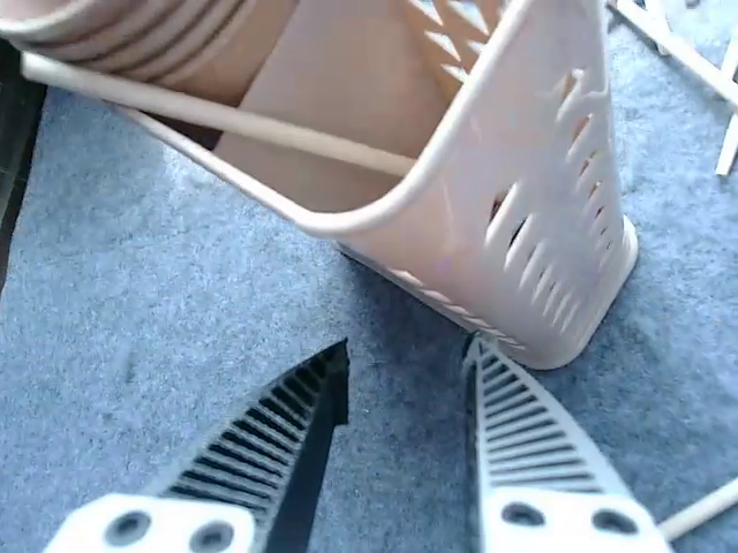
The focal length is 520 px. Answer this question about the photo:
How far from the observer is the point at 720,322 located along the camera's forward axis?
0.207 m

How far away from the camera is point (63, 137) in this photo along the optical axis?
44.8cm

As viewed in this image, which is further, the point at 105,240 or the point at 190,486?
the point at 105,240

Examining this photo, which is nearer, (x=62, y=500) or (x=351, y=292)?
(x=351, y=292)

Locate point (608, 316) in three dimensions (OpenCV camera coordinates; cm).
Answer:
(10.4, 1.8, 22.7)

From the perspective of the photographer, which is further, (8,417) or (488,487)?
(8,417)

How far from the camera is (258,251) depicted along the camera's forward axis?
0.321m

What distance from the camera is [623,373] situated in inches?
8.59

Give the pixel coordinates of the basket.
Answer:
[542,230]

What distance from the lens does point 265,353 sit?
299 millimetres

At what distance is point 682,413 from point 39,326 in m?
0.420

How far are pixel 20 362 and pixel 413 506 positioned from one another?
328 mm

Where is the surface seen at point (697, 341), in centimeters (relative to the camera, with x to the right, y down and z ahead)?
(13.1, 2.6, 20.9)

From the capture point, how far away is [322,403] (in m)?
0.115

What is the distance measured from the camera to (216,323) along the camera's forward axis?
32.0 centimetres

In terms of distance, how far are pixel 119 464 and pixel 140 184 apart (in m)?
0.195

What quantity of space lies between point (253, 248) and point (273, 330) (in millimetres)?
56

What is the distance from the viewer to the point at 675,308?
0.216 m
